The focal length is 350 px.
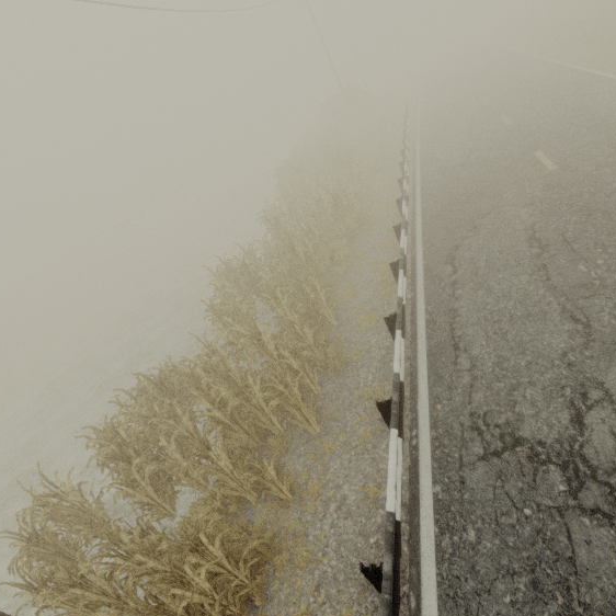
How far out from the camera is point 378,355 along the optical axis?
724cm

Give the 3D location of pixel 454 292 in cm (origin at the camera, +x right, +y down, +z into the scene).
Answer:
(309, -33, 744)

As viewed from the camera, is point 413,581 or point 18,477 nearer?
point 413,581

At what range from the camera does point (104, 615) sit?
4.19 m

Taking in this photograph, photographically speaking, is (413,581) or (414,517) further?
(414,517)

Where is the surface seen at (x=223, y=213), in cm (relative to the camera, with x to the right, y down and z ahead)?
(-792, -882, 3284)

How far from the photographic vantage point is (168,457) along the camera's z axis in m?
6.35

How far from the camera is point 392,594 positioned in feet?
10.4

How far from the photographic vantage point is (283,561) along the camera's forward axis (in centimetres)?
474

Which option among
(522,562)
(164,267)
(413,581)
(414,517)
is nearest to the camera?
(522,562)

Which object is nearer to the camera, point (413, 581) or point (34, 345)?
point (413, 581)

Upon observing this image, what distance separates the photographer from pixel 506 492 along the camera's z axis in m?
4.06

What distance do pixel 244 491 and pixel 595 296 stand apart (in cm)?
644

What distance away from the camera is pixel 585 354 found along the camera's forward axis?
16.2 ft

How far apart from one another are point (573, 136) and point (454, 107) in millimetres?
12179

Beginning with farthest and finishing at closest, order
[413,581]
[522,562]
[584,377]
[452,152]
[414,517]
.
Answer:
1. [452,152]
2. [584,377]
3. [414,517]
4. [413,581]
5. [522,562]

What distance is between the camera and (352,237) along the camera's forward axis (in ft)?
41.5

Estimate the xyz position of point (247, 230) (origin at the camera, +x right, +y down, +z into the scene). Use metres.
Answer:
(-3.97, -5.04, 22.98)

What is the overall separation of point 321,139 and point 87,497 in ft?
88.2
